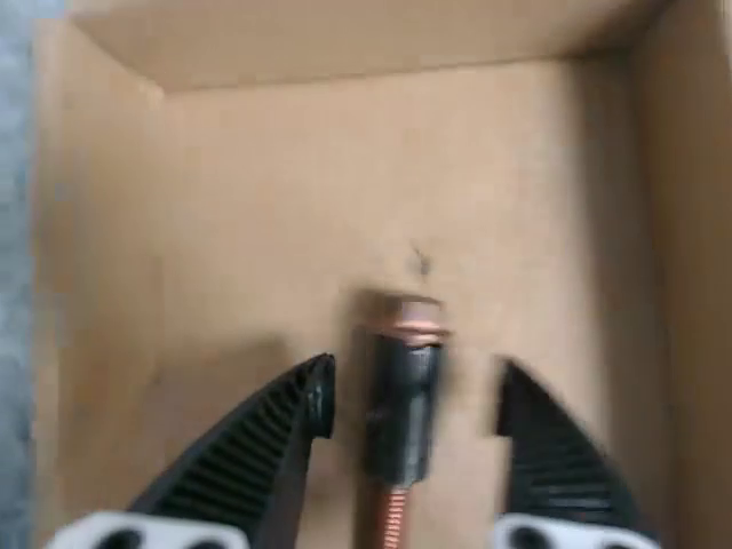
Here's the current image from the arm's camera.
what's the real distance the surface at (253,53) to the surface at (439,416)
Give it in millimeters.
=> 108
What's the camera depth reading for the surface at (682,415)? Give it in millimeters.
=> 126
What's the range from the camera to the surface at (94,102)? Give it in millimeters.
=> 127
